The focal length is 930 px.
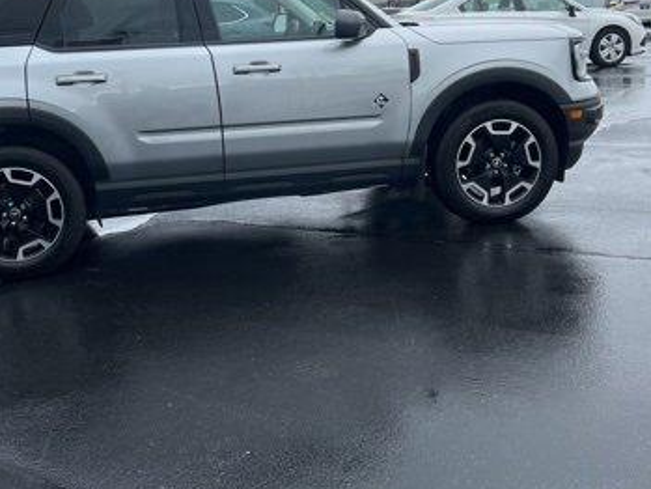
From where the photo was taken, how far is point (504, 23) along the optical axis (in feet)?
21.7

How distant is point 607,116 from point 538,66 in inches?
228

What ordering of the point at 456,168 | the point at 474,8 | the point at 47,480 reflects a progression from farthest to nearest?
the point at 474,8 > the point at 456,168 > the point at 47,480

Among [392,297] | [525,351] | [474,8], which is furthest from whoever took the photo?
[474,8]

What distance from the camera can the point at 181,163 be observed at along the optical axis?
5.82 m

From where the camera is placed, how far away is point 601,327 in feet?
15.4

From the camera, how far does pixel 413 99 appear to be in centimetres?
618

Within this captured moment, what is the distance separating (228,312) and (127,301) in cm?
67

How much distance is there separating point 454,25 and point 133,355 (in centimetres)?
338

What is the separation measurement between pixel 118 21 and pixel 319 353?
260 cm

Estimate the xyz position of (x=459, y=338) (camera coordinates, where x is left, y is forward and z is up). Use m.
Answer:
(-0.65, 4.62, -0.45)

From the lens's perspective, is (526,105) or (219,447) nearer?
(219,447)

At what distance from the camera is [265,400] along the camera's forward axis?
159 inches

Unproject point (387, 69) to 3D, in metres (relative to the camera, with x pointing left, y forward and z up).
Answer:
(-0.40, 6.08, 1.15)

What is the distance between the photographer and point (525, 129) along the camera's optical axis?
6.50m

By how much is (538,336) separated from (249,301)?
1.62m

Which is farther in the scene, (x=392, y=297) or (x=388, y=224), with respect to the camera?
(x=388, y=224)

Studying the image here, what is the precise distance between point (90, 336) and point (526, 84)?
3.46 m

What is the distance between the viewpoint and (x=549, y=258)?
586 cm

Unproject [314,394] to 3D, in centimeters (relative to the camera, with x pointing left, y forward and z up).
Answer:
(5, 406, -65)

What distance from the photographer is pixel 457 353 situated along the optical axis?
444cm

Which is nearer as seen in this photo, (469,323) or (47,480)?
(47,480)

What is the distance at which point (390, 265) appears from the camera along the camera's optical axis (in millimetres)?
5839
